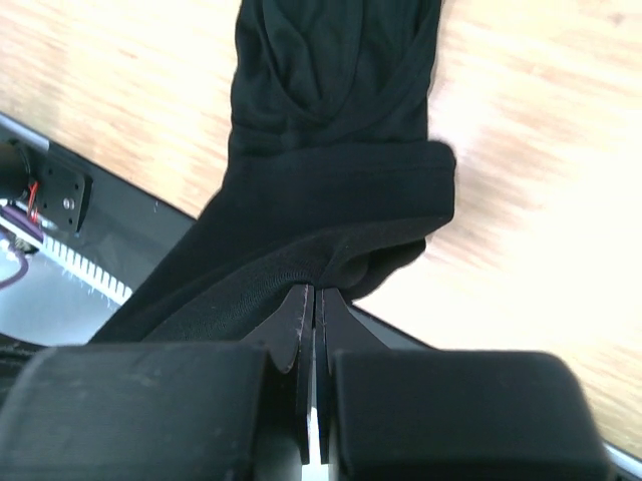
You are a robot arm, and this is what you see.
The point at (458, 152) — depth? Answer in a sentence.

The point at (458, 152) appears at a camera distance of 0.275 m.

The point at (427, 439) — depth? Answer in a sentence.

The point at (427, 439) appears at a camera distance of 0.030 m.

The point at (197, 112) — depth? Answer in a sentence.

The point at (197, 112) appears at a camera distance of 0.346 m.

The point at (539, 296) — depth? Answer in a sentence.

The point at (539, 296) appears at a camera distance of 0.273 m.

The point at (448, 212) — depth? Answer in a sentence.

The point at (448, 212) appears at a camera distance of 0.277 m.

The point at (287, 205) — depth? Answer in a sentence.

The point at (287, 205) appears at a camera distance of 0.310 m.

